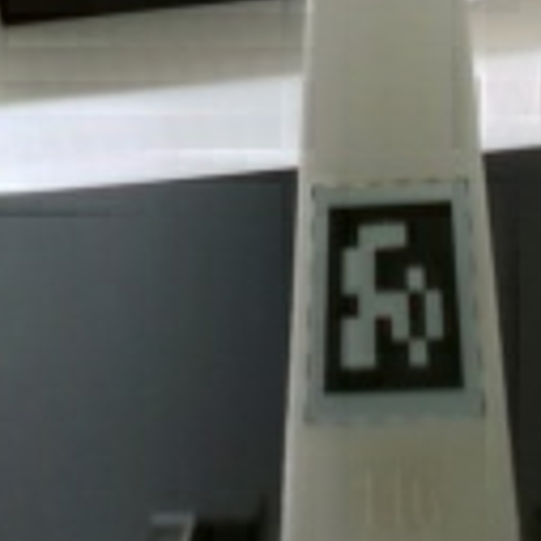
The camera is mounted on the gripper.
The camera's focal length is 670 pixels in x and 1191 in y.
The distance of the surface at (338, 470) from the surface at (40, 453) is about 29.9 cm.
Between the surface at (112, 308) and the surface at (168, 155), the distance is 8.9 cm.
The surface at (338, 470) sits 7.6 cm from the camera.
